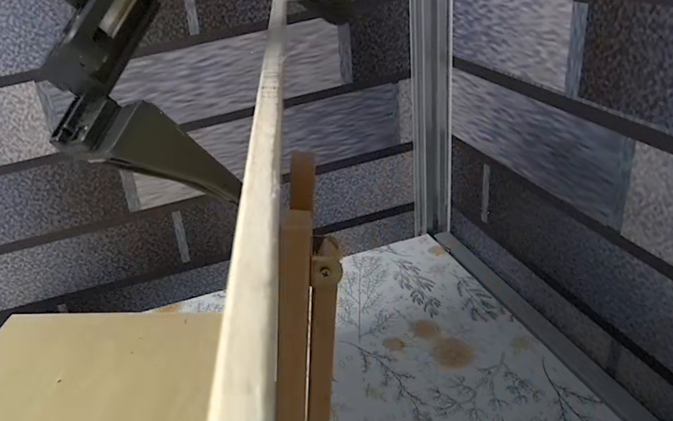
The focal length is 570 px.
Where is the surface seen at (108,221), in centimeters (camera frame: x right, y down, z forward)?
(-28.4, 1.3, 66.7)

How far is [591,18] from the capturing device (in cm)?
51.8

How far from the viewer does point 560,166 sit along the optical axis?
592 mm

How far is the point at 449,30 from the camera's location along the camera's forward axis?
706mm

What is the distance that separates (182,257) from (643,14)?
1.747ft

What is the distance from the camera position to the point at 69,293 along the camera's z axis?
68.5 centimetres

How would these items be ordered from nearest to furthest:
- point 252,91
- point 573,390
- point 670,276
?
point 670,276, point 573,390, point 252,91

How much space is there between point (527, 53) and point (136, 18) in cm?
46.8

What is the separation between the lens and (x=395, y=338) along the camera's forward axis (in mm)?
611

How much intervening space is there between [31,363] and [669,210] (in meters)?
0.610

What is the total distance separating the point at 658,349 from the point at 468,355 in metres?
0.151

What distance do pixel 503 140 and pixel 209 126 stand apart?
329 mm

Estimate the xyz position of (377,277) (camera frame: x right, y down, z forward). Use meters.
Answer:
(0.042, 0.074, 0.706)

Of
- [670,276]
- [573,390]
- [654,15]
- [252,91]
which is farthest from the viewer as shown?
[252,91]

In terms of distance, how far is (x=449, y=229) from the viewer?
0.817 m

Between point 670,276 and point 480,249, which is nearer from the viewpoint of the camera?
point 670,276

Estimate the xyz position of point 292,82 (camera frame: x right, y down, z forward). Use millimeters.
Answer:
(-58, -144, 690)

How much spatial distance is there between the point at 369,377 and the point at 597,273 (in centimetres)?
22.5

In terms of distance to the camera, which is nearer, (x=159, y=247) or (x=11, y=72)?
(x=11, y=72)

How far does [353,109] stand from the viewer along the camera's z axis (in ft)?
2.412

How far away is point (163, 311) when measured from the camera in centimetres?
65.9

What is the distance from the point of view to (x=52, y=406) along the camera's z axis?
52.9cm

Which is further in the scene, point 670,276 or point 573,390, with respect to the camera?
point 573,390
